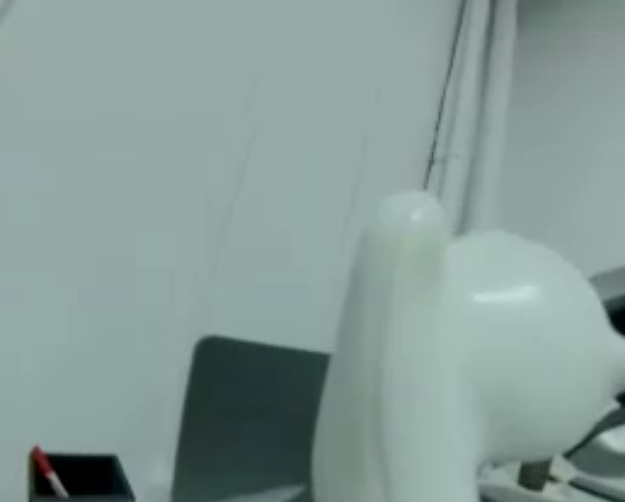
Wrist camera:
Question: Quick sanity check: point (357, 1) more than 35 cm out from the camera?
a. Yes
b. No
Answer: a.

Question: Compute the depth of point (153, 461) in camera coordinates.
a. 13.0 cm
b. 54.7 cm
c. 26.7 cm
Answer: b.

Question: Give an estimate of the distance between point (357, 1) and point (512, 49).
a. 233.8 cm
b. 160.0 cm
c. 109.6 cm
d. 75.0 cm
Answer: d.

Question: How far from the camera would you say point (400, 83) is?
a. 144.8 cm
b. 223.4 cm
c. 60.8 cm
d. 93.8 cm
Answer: d.

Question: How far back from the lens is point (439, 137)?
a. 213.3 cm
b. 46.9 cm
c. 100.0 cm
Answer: c.

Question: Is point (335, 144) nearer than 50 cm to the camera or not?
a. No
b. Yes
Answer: a.

